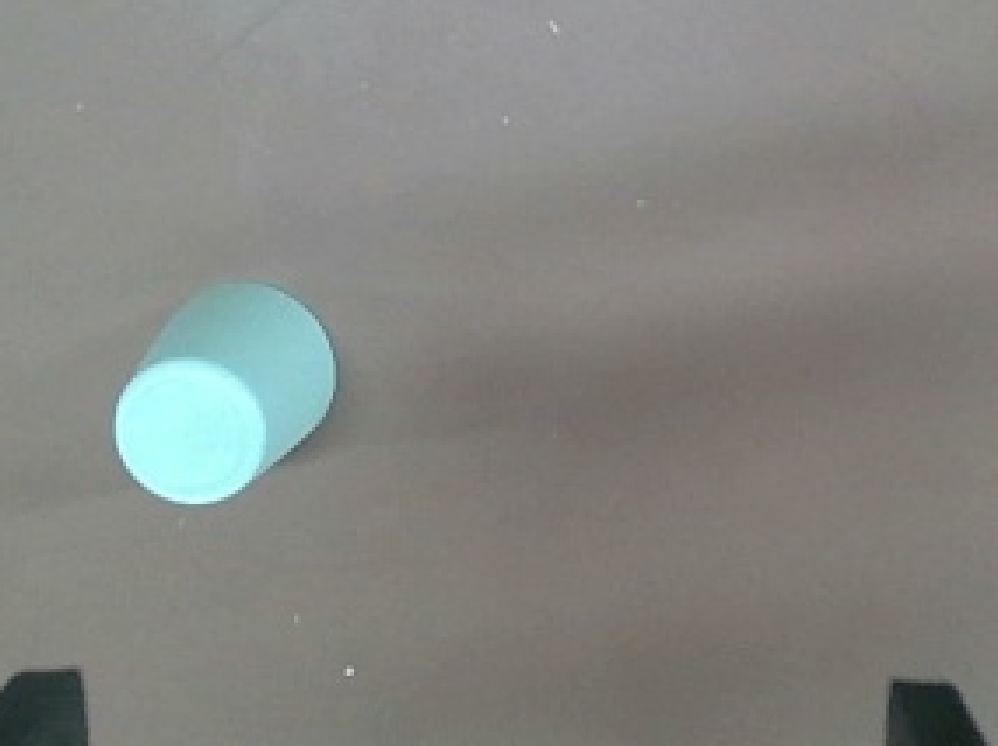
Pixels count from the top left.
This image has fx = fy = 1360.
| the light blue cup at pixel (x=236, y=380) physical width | 0.063 metres |
